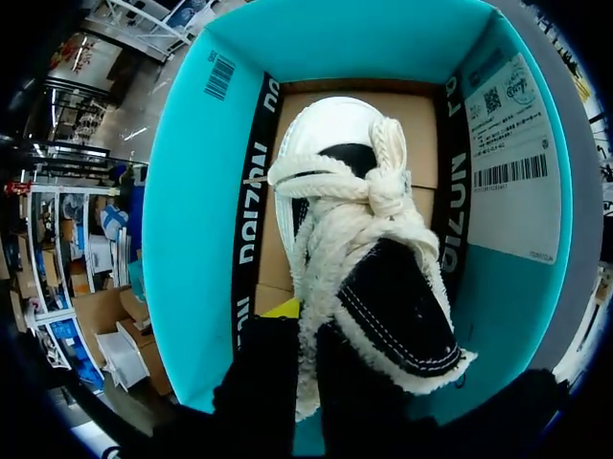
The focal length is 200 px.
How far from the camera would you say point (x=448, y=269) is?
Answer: 134 millimeters
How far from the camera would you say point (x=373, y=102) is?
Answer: 181 millimeters
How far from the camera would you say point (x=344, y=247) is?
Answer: 72 millimeters
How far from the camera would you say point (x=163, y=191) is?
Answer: 101 millimeters
